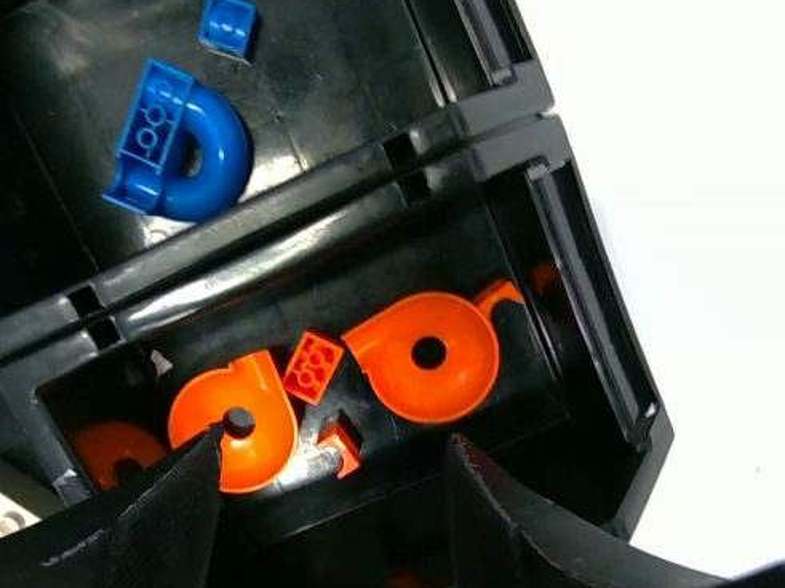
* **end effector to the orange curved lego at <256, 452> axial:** 0.044 m
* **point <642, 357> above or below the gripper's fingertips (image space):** above
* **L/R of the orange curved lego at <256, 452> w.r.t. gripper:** left
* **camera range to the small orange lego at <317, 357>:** 0.234 m
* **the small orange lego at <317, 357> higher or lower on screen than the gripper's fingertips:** higher
